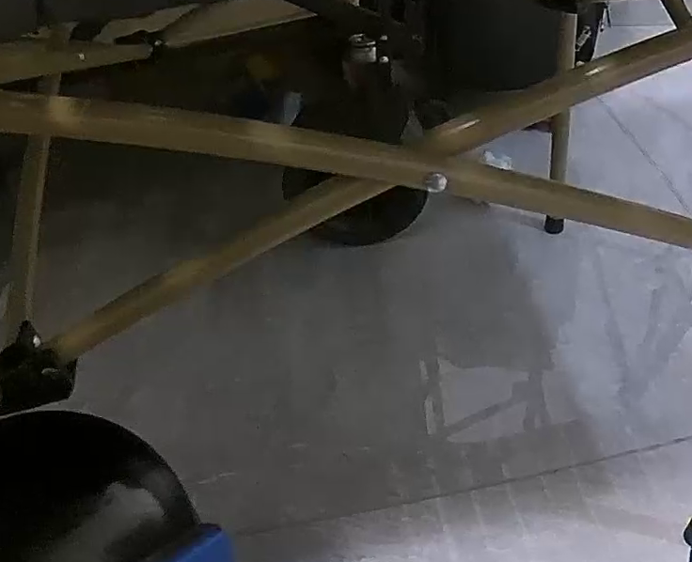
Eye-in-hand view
From the lens, pixel (x=673, y=495) is about 529 mm away.
The distance from the camera to pixel (x=499, y=22) is 833 mm.
Pixel (x=618, y=441) sits 579 mm from the camera.
The estimated depth of pixel (x=89, y=13) from the camera is 124 mm.
From the camera's viewpoint, the farther of pixel (x=395, y=115) and pixel (x=318, y=61) is pixel (x=318, y=61).
Pixel (x=618, y=441) lies at a distance from pixel (x=673, y=495) of about 73 mm.
Pixel (x=89, y=13) lies at a distance from pixel (x=499, y=22) of about 798 mm.
